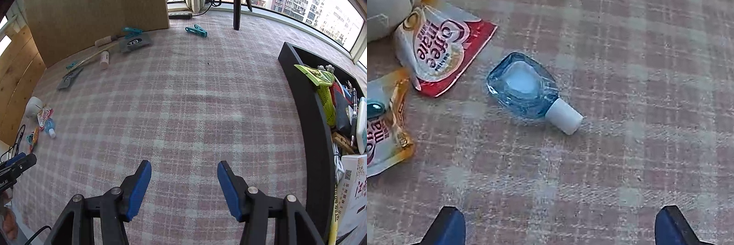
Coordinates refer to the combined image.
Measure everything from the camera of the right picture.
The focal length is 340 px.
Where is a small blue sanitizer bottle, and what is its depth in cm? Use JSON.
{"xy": [530, 89], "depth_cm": 17.9}
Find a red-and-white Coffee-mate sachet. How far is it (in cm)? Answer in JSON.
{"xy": [442, 48], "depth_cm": 19.7}
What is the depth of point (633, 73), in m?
0.207
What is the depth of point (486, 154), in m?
0.178
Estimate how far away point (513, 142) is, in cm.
18.2
